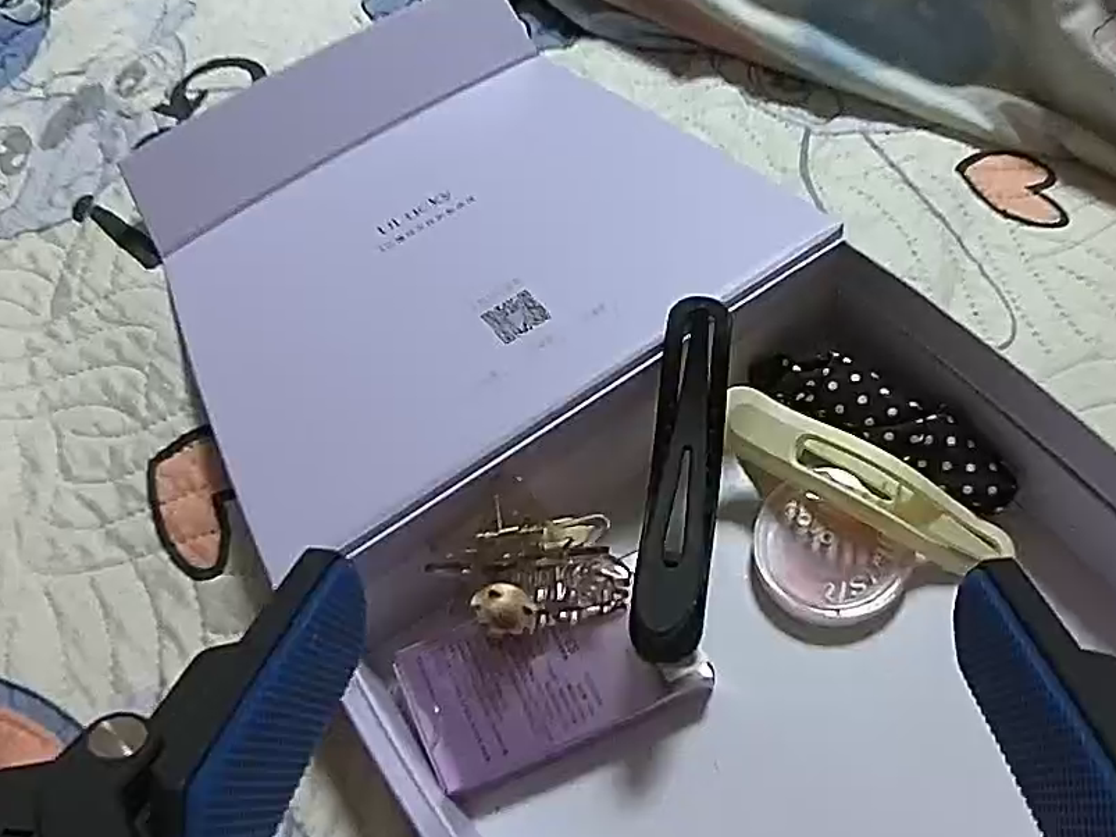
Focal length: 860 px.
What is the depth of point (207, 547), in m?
0.28
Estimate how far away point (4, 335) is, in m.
0.33
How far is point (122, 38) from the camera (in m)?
0.48
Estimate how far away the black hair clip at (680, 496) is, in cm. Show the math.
True span ≈ 11.5 cm
Endpoints: (661, 664), (703, 297)
Apparent span = √((703 − 661)² + (664 − 297)²) = 369 px
Distance from the camera = focal length × true span ÷ apparent span = 860 × 11.5 ÷ 369 = 26.8 cm
